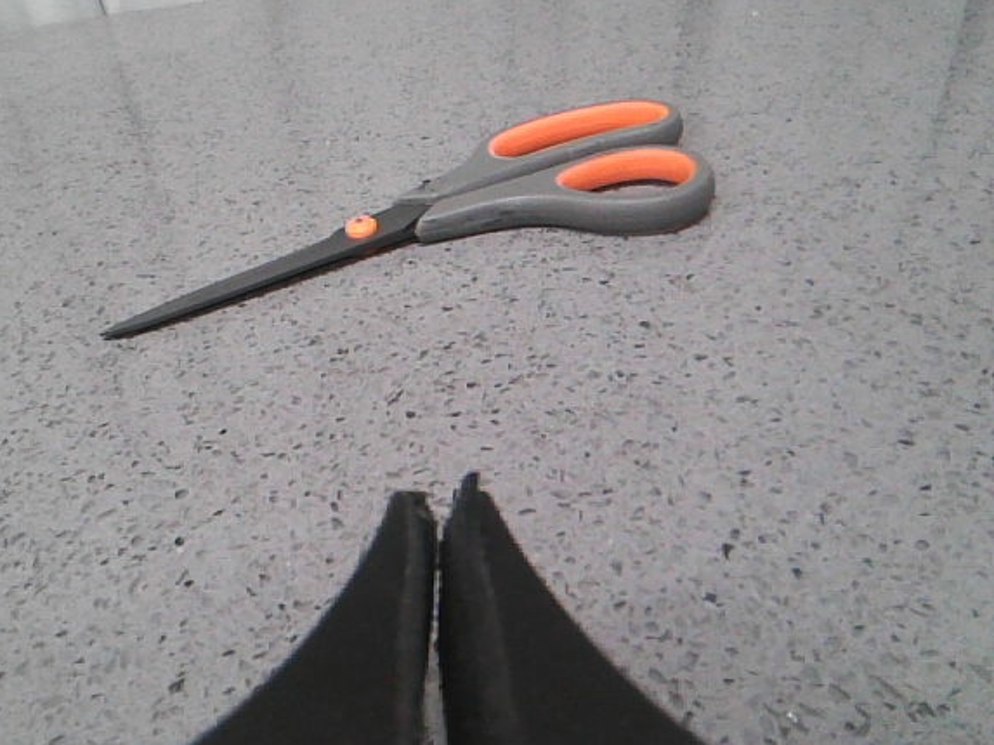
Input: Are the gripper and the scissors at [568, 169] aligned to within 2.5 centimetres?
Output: No.
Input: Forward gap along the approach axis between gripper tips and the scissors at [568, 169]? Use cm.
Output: 18.1 centimetres.
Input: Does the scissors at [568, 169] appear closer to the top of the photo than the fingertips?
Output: Yes.
